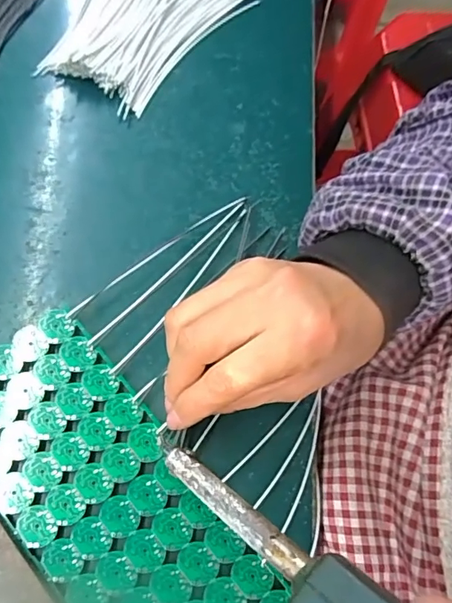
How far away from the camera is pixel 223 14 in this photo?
0.412 m

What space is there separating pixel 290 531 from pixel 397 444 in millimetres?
114

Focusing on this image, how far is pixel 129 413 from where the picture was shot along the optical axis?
0.828 feet

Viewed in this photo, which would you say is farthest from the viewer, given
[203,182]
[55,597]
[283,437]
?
[203,182]

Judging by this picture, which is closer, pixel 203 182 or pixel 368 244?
pixel 368 244

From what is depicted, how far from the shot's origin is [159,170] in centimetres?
34.3

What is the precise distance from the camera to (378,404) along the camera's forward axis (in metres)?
0.342

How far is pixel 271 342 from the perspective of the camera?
8.54 inches

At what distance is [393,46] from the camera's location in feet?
2.670

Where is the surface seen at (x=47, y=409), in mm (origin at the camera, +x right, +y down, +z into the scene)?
(-102, 63, 244)

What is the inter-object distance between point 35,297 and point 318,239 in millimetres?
175

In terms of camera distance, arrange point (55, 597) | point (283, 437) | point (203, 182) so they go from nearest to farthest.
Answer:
point (55, 597) < point (283, 437) < point (203, 182)

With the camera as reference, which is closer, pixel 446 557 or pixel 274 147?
pixel 446 557

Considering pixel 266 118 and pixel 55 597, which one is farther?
pixel 266 118

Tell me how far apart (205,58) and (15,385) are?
27.7 cm

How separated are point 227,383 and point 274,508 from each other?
8.5cm

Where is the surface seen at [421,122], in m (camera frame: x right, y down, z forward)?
(0.118, -0.105, 0.364)

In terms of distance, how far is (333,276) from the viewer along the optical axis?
0.834 ft

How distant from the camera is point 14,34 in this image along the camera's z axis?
1.223ft

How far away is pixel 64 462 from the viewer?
23.3cm

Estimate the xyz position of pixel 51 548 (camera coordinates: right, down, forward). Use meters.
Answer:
(-0.091, 0.129, 0.211)

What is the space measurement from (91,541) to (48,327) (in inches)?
4.90

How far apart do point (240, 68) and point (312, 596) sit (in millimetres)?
356
